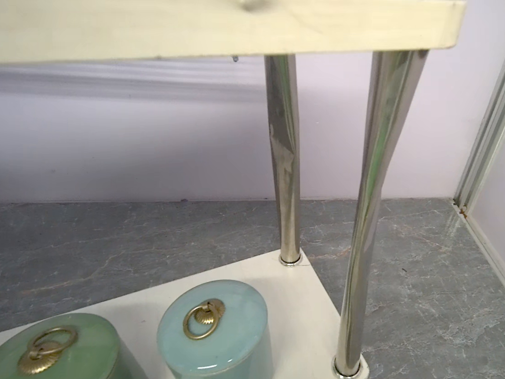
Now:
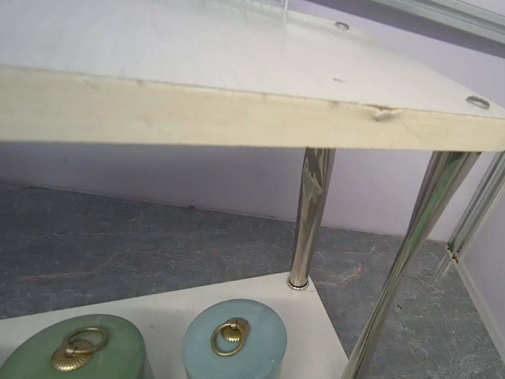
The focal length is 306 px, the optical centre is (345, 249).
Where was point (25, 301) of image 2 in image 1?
[28, 314]
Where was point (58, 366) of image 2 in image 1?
[26, 370]
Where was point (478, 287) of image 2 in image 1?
[489, 238]
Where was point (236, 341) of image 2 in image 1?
[210, 322]
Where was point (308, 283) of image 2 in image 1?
[301, 257]
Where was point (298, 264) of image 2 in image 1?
[286, 238]
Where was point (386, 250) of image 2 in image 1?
[387, 214]
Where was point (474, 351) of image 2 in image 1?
[488, 305]
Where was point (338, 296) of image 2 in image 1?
[339, 268]
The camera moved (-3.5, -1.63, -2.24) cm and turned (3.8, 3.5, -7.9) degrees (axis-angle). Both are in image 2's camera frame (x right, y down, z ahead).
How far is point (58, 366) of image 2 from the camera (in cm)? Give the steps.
In image 1: (26, 370)
Lens distortion: small, but non-square pixels can throw off triangulation
Estimated depth ≈ 19.8 cm
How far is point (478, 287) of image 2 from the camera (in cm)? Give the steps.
In image 1: (489, 238)
Lens distortion: small
With the camera's turn undone = (489, 238) rotated by (-3.8, -3.5, 7.9) degrees = (466, 276)
Shift in x = 466 − 478 = -12 px
Pixels from centre = 466 − 345 = 121 px
Depth = (focal length × move right − pixels from centre × move ahead) ÷ shift = (306 × (-3.5) − 121 × (-2.24)) ÷ (-12) = (-1071 − (-271.04)) ÷ (-12) = -799.96 ÷ (-12) = 66.7 cm
